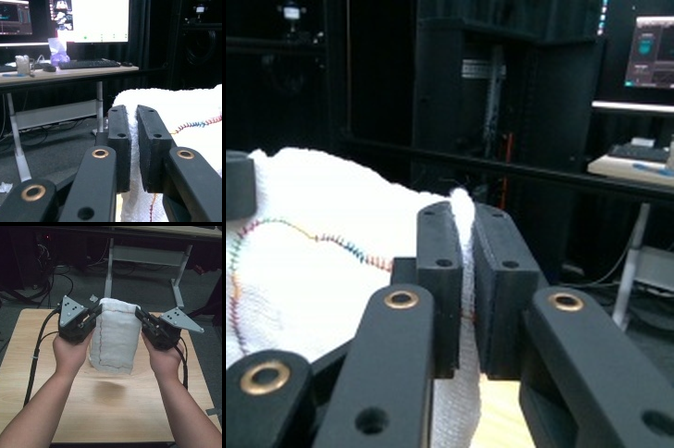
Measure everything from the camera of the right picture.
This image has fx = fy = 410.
### Which object has the greater depth, point (x=566, y=19) or the towel at (x=303, y=271)?
a) the towel at (x=303, y=271)
b) point (x=566, y=19)
b)

### Estimate the distance from the camera to point (x=631, y=51).
a) 141.6cm
b) 254.6cm
a)

### Depth estimate for point (x=236, y=338), please.
a) 14.8cm
b) 8.6cm
a)

### How far away from the viewer does point (x=426, y=167) sit?
a) 100.9cm
b) 149.2cm
b)

### i need the depth for point (x=342, y=299)
a) 8.9cm
b) 21.3cm
c) 13.8cm
d) 32.9cm
c)

